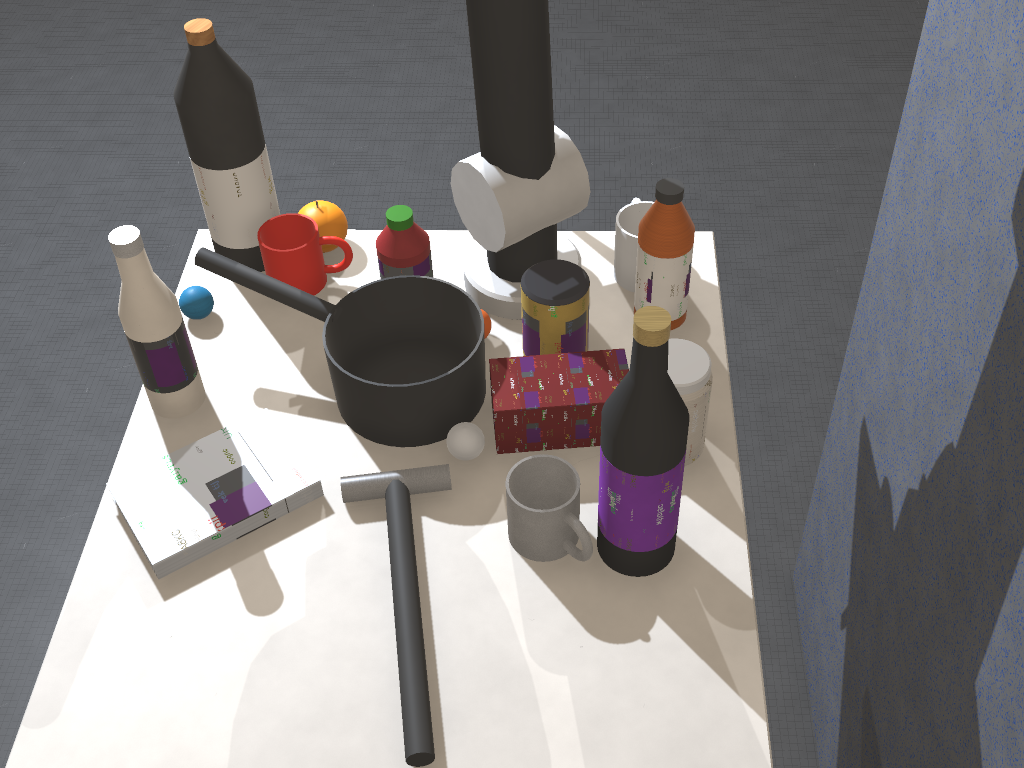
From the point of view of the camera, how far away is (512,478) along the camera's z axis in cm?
115.4

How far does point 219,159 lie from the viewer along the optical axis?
1.358 m

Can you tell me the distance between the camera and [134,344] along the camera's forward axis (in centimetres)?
124.0

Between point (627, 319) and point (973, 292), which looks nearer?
point (973, 292)

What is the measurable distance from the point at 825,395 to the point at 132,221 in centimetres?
159.8

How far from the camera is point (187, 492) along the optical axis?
3.976 feet

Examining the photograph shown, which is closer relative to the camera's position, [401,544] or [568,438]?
[401,544]

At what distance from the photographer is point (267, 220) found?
142.9 cm

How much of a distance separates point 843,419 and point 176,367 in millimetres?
912

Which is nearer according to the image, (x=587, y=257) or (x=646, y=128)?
(x=587, y=257)

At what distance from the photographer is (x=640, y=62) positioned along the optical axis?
3.193 m

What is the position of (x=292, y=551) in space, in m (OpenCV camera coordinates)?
(-0.216, 0.165, 1.186)

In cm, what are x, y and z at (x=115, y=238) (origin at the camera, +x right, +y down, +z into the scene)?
(-38.3, -14.1, 116.6)

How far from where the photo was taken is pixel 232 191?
1.390m

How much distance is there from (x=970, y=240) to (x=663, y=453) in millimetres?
380

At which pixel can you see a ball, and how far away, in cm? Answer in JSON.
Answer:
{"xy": [465, 441], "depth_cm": 123.3}

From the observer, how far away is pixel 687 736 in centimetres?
103.7

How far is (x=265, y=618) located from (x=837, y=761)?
93.4cm

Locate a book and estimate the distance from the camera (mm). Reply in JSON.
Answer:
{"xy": [214, 491], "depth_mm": 1212}
